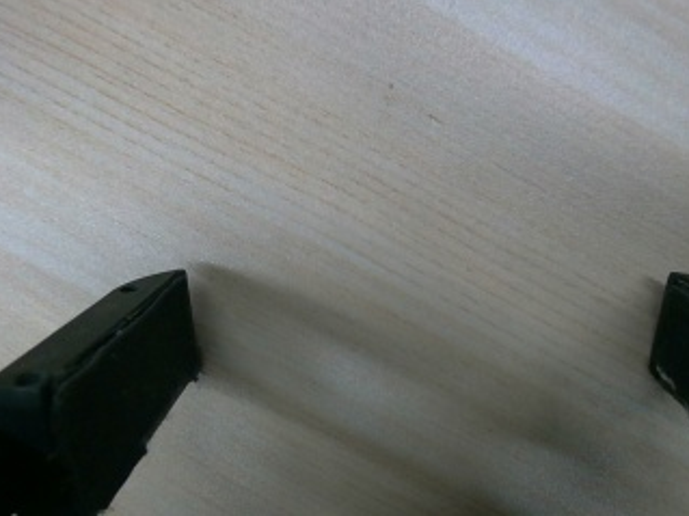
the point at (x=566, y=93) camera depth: 8.9 centimetres
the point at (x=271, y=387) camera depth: 10.0 centimetres
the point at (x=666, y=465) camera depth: 9.5 centimetres
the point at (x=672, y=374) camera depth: 7.7 centimetres
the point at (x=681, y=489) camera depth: 9.5 centimetres
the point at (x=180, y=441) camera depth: 10.2 centimetres
